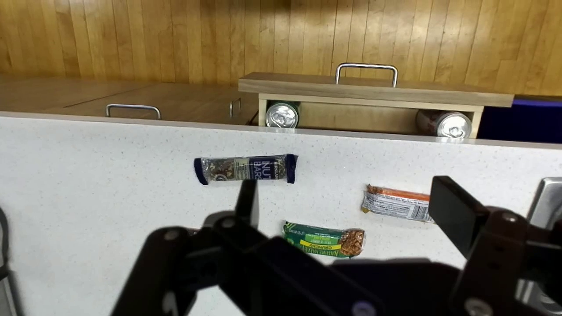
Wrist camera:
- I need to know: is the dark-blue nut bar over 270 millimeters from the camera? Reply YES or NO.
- YES
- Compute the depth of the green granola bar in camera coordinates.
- 516 millimeters
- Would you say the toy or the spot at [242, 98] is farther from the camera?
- toy not found
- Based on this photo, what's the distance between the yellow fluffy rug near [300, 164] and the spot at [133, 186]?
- no yellow fluffy rug in this image
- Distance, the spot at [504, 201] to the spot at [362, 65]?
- 315 millimeters
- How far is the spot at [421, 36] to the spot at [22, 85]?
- 1394 millimeters
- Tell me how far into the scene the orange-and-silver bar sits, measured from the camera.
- 487 millimeters
